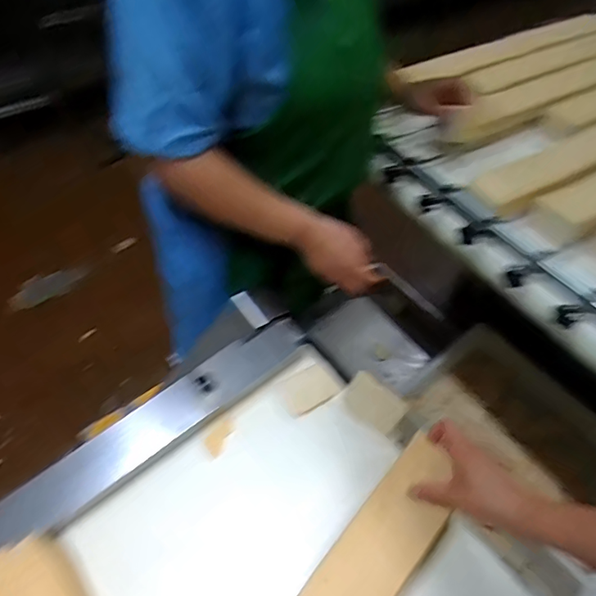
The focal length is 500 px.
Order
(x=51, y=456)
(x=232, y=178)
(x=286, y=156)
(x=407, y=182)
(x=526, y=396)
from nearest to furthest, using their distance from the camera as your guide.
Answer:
1. (x=232, y=178)
2. (x=286, y=156)
3. (x=407, y=182)
4. (x=526, y=396)
5. (x=51, y=456)

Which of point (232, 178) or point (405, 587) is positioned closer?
point (405, 587)

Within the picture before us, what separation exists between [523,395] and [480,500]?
1.154m

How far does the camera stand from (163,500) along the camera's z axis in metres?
0.653

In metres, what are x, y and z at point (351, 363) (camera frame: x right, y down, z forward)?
(0.194, 0.235, 1.822)

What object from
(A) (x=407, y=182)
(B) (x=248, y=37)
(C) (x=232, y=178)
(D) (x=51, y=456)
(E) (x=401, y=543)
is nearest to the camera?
(E) (x=401, y=543)

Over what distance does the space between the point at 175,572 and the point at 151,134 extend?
0.550 metres

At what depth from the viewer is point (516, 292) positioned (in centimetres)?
76.5

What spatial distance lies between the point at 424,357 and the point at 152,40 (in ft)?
4.787

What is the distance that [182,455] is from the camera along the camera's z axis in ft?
2.196

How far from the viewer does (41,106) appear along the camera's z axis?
2.479 m

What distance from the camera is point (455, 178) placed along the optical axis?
99.9 centimetres

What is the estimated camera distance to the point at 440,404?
157.4 cm

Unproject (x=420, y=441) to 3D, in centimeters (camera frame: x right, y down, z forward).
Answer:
(14.1, 16.5, 58.1)

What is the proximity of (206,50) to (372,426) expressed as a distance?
49.6cm

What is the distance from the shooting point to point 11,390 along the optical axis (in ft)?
6.260

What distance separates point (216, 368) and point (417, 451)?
32.6 centimetres

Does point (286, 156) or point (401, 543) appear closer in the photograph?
point (401, 543)

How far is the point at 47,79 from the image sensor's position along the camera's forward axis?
7.746 feet

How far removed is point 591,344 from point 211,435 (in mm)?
538

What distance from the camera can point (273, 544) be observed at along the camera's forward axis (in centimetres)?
65.3

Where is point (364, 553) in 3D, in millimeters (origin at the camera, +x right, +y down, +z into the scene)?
(71, 273, 538)

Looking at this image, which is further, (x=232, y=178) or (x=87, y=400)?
(x=87, y=400)
